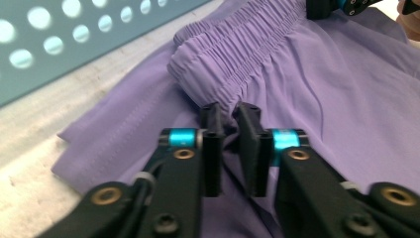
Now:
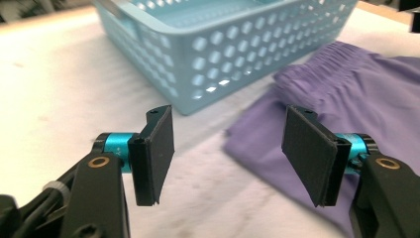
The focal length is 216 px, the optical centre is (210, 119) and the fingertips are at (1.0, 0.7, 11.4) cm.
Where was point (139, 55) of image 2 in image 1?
out of view
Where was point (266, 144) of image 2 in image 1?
[129, 154]
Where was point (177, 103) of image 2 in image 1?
out of view
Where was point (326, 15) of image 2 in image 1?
out of view
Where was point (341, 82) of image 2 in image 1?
[269, 55]
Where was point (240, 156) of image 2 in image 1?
[77, 182]
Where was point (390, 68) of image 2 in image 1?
[335, 32]
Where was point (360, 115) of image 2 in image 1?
[290, 104]
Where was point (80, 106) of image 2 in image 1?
out of view
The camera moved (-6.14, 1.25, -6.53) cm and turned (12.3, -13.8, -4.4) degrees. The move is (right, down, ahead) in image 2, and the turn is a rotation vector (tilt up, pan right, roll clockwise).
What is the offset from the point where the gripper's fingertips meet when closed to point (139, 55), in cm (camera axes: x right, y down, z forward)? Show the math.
Match in image 1: out of view, so can't triangulate
Estimated depth: about 20.7 cm
Right of the camera = (x - centre x) * depth / focal length = (139 - 210) * 20.7 / 216 = -6.8 cm
Down from the camera = (y - centre y) * depth / focal length = (55 - 119) * 20.7 / 216 = -6.1 cm
Offset = (right, down, depth) - fingertips = (-6.8, -6.1, 20.7) - (1.0, 0.7, 11.4) = (-7.8, -6.8, 9.3) cm
Between the fingers? no
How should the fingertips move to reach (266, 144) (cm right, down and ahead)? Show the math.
Match in image 1: (129, 154)
Lens distortion: small
With the camera's turn undone = (129, 154) rotated by (-12.3, 13.8, 4.4) degrees = (178, 196)
Shift in x = 178 - 266 = -88 px
Pixels from centre = 178 - 210 = -32 px
Depth = (focal length * move right - pixels from centre * move ahead) / shift = (216 * (-6.14) - (-32) * (-6.53)) / (-88) = (-1326.24 - 208.96) / (-88) = -1535.2 / (-88) = 17.4 cm
Right of the camera = (x - centre x) * depth / focal length = (266 - 210) * 17.4 / 216 = 4.5 cm
Down from the camera = (y - centre y) * depth / focal length = (144 - 119) * 17.4 / 216 = 2.0 cm
Offset = (right, down, depth) - fingertips = (4.5, 2.0, 17.4) - (1.0, 0.7, 11.4) = (3.5, 1.3, 6.0) cm
Between the fingers? no
